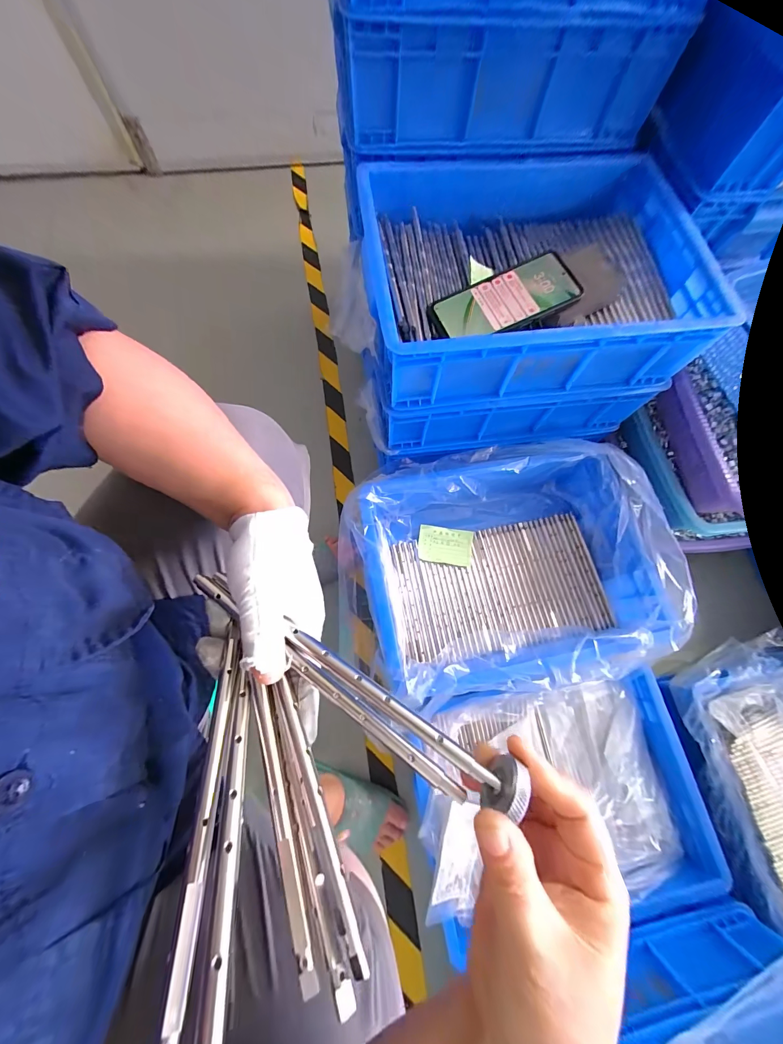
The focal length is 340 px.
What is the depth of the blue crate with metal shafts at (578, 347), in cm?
45.5
